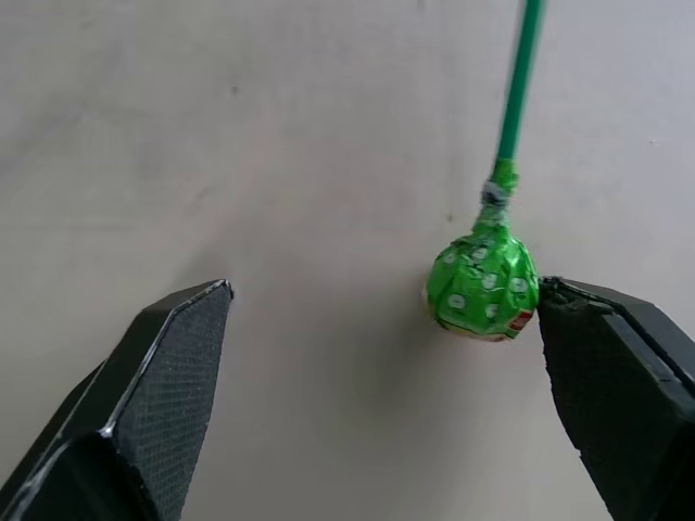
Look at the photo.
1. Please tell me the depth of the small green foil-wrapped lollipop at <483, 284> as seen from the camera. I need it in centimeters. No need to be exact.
Roughly 9 cm from the viewpoint.
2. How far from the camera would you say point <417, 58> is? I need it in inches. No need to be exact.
5 in.
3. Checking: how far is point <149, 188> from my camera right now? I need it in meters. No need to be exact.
It's 0.11 m away.
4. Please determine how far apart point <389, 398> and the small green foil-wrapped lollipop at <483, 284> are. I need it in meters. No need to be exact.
I get 0.04 m.
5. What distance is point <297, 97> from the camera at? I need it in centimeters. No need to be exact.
It's about 12 cm away.
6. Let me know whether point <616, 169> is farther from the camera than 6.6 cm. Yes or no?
yes
